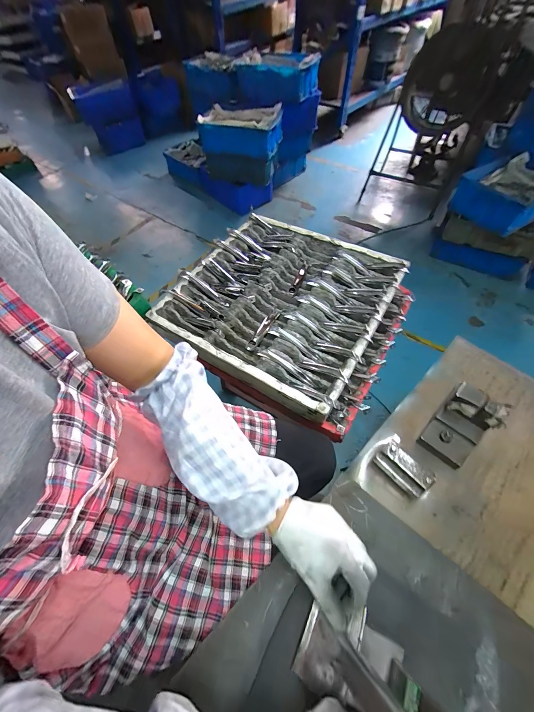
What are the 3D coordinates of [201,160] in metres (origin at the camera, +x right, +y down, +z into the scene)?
(-0.507, -1.515, 2.191)

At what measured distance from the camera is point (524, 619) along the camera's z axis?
0.330 meters

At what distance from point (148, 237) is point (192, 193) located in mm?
526

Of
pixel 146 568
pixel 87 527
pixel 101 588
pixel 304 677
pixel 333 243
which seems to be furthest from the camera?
pixel 333 243

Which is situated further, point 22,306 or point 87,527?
point 87,527

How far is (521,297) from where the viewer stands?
1.558 metres

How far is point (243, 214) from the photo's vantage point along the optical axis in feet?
6.419

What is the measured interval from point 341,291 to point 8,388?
76.1cm

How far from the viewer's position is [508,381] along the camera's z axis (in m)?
0.486

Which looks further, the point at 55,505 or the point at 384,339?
the point at 384,339

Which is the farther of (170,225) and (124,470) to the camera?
(170,225)

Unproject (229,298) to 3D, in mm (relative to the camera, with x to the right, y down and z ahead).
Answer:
(-108, -167, 823)

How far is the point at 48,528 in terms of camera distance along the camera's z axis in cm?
19.8

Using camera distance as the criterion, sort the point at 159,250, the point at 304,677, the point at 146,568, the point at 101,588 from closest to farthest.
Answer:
the point at 304,677, the point at 101,588, the point at 146,568, the point at 159,250

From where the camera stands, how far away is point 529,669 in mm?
313

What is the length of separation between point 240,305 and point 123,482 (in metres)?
0.537

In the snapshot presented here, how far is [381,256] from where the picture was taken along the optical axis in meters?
0.842

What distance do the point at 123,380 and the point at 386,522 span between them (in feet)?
1.307

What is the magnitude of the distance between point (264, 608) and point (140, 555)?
169 millimetres

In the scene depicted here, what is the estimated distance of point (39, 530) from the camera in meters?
0.193

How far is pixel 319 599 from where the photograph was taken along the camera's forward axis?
30.7 centimetres

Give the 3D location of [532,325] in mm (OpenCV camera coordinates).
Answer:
(1318, -152, 1419)

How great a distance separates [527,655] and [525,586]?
0.214 ft
